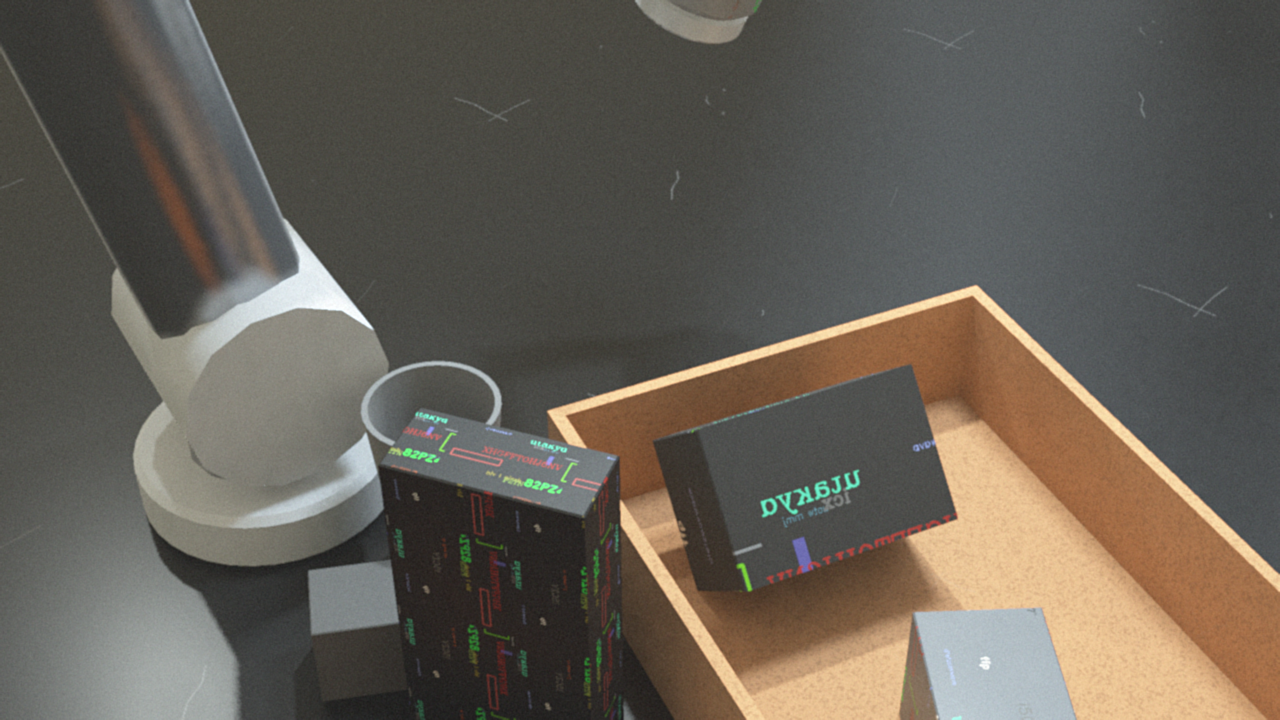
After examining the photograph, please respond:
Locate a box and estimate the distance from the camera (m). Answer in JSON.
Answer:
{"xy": [805, 481], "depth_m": 0.832}

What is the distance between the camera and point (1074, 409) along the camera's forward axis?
2.936 ft

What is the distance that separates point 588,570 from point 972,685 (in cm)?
17.6

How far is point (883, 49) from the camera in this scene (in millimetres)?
1339

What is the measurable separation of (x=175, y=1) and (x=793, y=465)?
354 mm

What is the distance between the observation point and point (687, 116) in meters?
1.26

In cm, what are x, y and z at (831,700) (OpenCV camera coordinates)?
(9.2, 16.3, 82.4)

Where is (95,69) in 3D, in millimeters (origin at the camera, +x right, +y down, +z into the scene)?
(-229, -122, 725)

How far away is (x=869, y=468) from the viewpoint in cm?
84.3

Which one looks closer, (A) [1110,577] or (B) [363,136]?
(A) [1110,577]

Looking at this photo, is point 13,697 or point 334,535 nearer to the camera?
point 13,697

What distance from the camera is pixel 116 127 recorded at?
2.445ft

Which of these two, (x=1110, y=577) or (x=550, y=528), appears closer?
(x=550, y=528)

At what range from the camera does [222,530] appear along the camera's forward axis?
0.88 metres

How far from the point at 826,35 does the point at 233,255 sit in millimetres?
676

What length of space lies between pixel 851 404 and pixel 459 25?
25.67 inches

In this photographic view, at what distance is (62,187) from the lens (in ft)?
3.90

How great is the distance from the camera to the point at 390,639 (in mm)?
810
